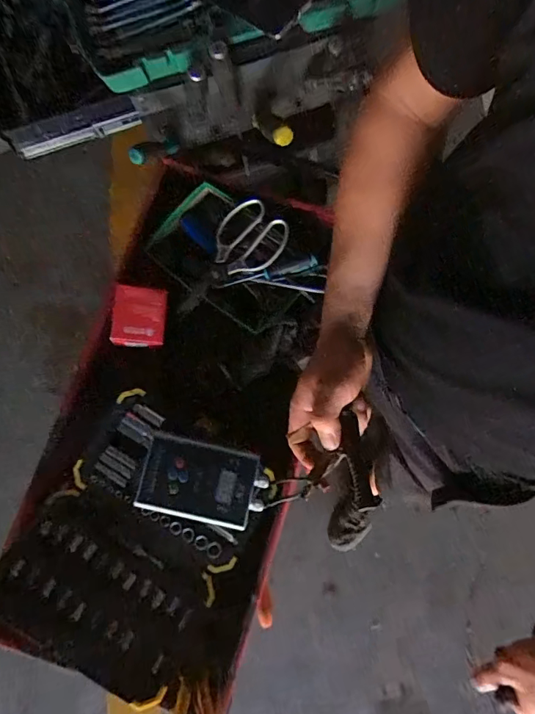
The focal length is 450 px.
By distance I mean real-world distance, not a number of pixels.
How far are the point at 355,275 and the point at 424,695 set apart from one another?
1.356 meters

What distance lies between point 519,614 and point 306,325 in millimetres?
1171

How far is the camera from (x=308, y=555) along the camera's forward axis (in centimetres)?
132.6

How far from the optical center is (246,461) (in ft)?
1.960

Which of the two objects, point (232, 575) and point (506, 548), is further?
point (506, 548)

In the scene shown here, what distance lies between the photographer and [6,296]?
1.273m

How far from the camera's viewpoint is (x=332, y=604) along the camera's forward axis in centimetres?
132.8

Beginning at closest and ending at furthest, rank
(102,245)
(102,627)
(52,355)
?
(102,627) → (102,245) → (52,355)

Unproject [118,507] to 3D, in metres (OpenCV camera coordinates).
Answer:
(-0.201, 0.201, 0.636)

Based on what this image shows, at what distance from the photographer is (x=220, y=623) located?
610 mm

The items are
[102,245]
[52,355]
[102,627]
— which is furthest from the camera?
[52,355]

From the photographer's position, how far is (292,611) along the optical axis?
1.316 metres

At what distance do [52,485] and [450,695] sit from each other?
1257mm

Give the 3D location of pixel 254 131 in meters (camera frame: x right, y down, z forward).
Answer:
(-0.020, -0.355, 0.688)

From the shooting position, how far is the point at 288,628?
1.310 metres

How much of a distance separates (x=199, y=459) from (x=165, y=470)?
44 millimetres

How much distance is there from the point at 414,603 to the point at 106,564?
3.414 feet

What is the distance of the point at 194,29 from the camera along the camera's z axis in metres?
0.597

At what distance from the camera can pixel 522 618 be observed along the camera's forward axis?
1274 mm

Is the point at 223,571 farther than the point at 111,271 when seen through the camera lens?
No

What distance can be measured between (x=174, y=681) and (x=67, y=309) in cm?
108.5

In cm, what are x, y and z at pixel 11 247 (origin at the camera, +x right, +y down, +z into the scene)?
(-65.0, -28.1, 116.3)
